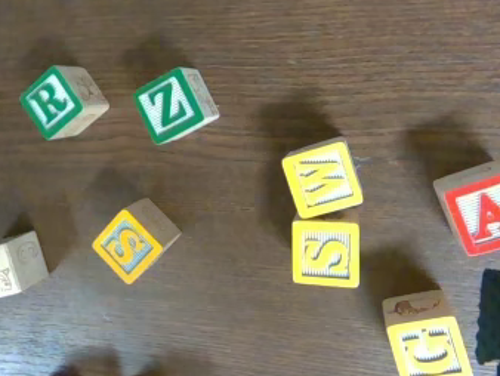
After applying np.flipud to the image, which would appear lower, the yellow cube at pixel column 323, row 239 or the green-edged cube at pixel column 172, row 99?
The green-edged cube
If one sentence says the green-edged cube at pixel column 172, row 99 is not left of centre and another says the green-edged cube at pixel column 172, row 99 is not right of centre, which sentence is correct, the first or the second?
The second
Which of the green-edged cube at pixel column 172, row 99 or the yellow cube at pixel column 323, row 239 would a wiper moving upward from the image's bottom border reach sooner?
The yellow cube
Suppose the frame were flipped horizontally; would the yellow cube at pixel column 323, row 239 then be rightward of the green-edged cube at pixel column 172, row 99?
No
